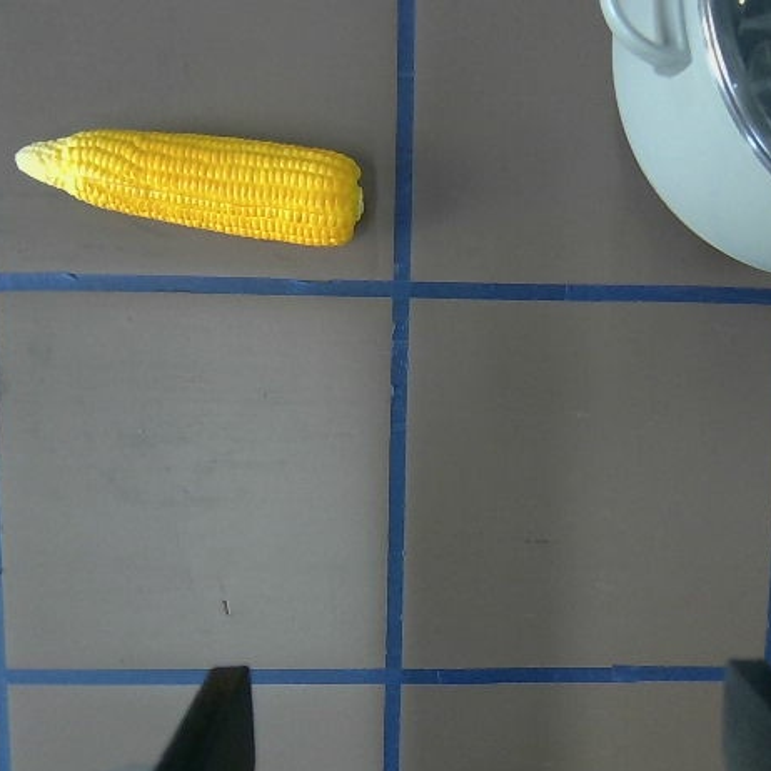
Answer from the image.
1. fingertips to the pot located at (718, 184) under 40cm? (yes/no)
Yes
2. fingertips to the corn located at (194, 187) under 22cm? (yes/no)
No
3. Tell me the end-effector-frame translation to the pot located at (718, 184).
12.7cm to the right; 13.8cm up; 21.6cm forward
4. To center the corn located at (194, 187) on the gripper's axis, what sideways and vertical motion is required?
12.9cm to the left; 14.3cm up
